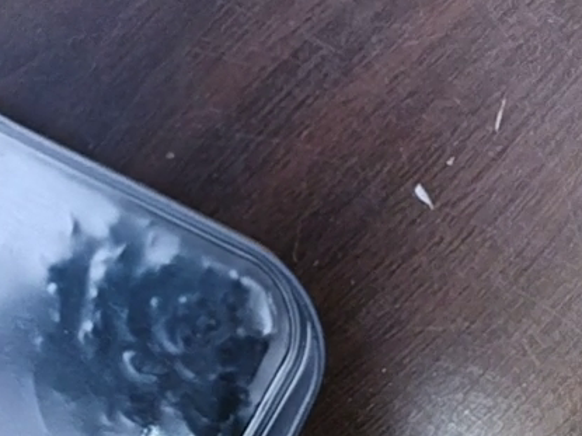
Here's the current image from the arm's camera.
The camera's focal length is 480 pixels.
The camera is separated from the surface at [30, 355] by 8.9 cm.
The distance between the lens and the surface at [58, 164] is 8.9 cm.
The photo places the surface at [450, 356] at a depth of 9.1 cm.
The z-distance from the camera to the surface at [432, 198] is 9.1 cm.
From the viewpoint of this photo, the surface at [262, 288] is 8.9 cm away.
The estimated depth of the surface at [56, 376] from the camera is 8.9 cm.
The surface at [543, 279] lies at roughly 9.1 cm from the camera.
